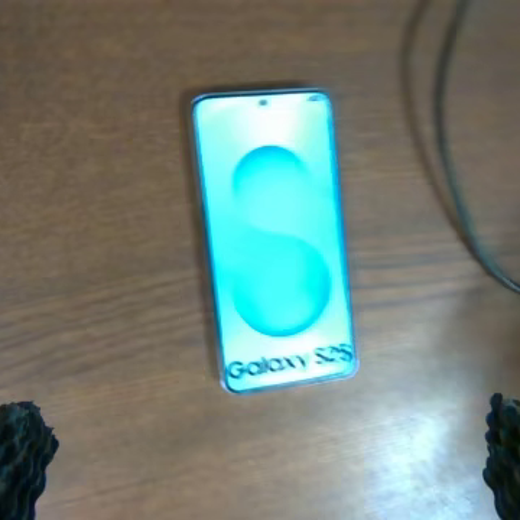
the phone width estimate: 7 cm.
